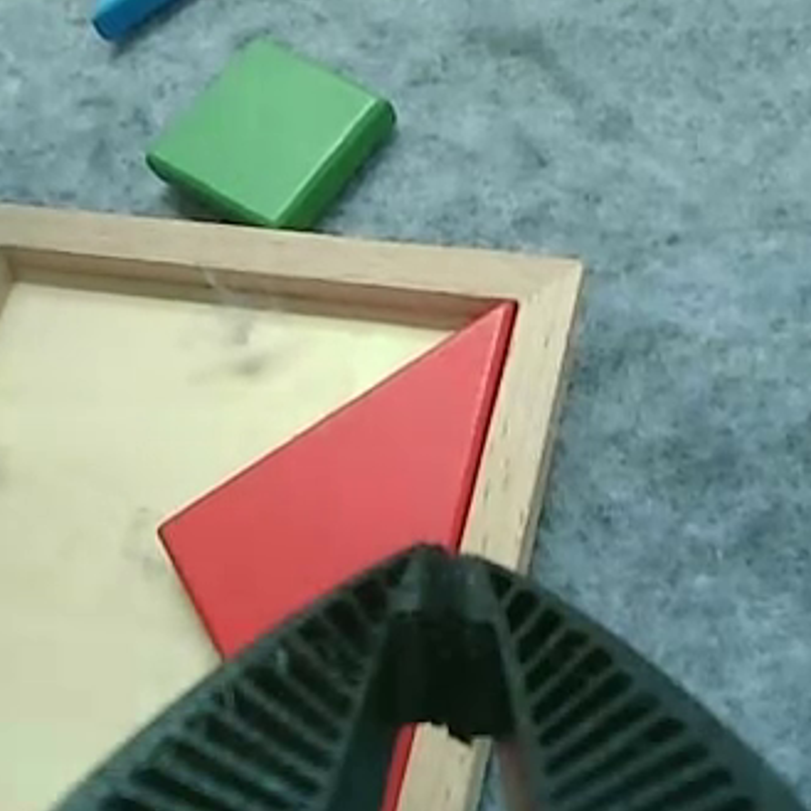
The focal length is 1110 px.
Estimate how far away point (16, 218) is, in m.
0.21
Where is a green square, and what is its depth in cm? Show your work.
Position in the image: (269, 144)
Endpoints: (213, 206), (329, 72)
Apparent size = sqrt((329 - 213)**2 + (206 - 72)**2) = 177 px
True size ~ 3.5 cm
Distance from the camera = focal length * true size / apparent size = 1110 * 3.5 / 177 = 21.9 cm
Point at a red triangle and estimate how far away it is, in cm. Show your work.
Position in the image: (373, 479)
Endpoints: (197, 607), (489, 418)
Apparent size = sqrt((489 - 197)**2 + (607 - 418)**2) = 348 px
True size ~ 5.3 cm
Distance from the camera = focal length * true size / apparent size = 1110 * 5.3 / 348 = 16.9 cm
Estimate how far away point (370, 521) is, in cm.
17.1
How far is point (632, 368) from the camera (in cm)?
18.5
